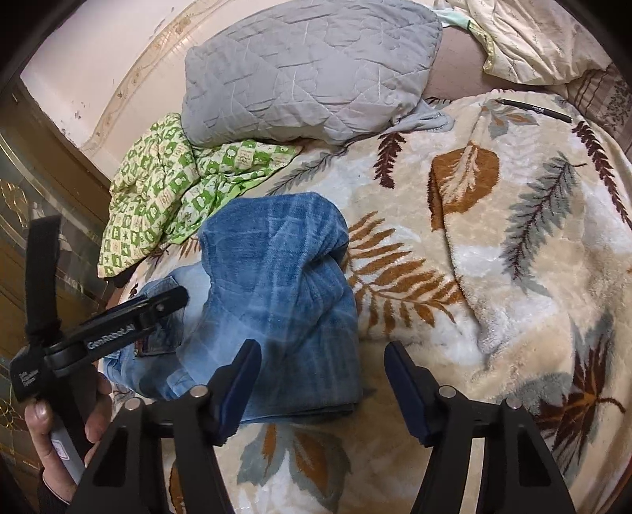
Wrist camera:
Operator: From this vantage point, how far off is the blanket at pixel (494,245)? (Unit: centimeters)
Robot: 17.8 centimeters, roughly.
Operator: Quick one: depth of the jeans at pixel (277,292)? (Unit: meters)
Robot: The depth is 0.143 meters.
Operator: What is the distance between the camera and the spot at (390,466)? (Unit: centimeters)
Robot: Looks like 12.6 centimeters.
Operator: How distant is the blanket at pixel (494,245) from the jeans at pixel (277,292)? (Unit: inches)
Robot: approx 7.5 inches
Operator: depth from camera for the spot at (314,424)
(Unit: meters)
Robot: Looks like 0.169 meters.
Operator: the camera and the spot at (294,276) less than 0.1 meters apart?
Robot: No
